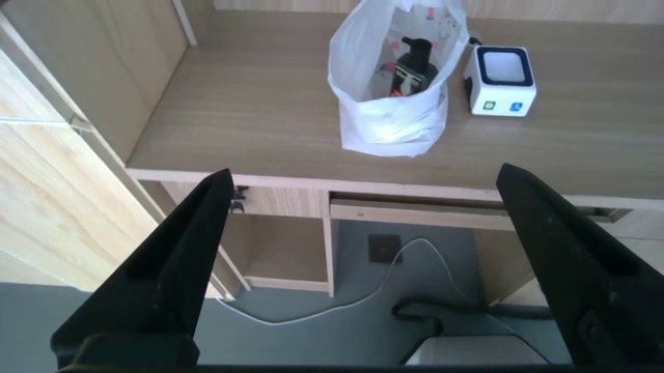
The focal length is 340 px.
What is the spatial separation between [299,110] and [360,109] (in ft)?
0.53

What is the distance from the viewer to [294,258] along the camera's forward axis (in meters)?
1.06

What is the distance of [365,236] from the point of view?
3.954 ft

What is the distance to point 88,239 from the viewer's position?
723 millimetres

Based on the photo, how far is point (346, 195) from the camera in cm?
60.1

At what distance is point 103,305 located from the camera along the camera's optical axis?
0.244 ft

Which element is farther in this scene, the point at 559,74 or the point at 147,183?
the point at 559,74

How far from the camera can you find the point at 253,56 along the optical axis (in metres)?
0.68

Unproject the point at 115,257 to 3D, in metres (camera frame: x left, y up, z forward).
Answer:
(0.487, -0.145, 0.793)

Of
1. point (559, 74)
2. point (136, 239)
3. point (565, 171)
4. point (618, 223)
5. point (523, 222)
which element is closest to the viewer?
point (523, 222)

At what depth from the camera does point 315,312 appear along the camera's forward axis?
106.9cm

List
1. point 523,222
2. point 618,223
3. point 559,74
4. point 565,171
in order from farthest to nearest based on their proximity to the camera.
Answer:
point 559,74 > point 618,223 > point 565,171 > point 523,222

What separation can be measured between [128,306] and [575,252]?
0.350ft

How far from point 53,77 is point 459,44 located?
52.2 centimetres

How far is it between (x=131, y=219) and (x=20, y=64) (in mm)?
325

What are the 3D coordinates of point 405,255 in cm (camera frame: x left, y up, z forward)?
(-25.5, -20.6, 116.2)

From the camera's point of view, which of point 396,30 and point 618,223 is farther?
point 396,30

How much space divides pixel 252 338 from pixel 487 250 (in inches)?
30.03

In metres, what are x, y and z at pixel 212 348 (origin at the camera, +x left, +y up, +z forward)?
(0.341, -0.453, 1.016)

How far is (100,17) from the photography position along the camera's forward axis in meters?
0.46

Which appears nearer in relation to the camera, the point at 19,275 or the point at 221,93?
the point at 221,93

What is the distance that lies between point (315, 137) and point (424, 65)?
193 mm

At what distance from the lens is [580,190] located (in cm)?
49.4
